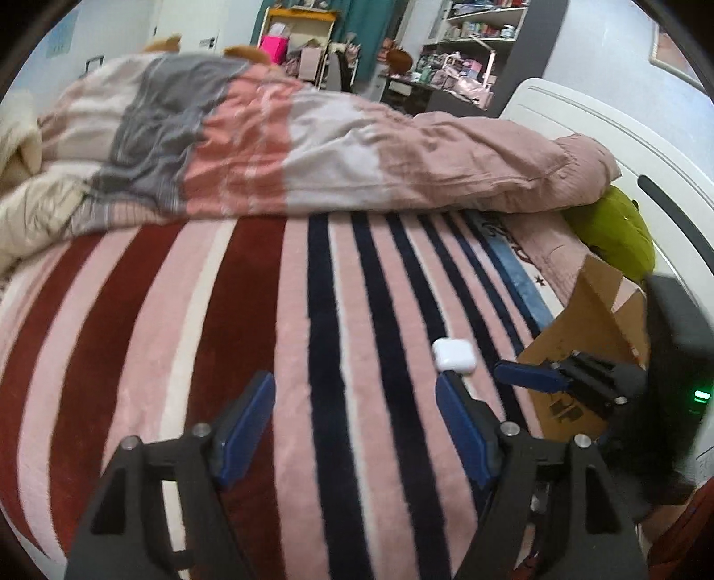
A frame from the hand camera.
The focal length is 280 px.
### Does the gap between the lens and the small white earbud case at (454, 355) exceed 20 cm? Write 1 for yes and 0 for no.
1

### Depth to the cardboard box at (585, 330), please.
About 21.1 cm

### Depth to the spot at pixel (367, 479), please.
About 18.5 cm

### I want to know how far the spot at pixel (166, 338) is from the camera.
About 21.1 cm

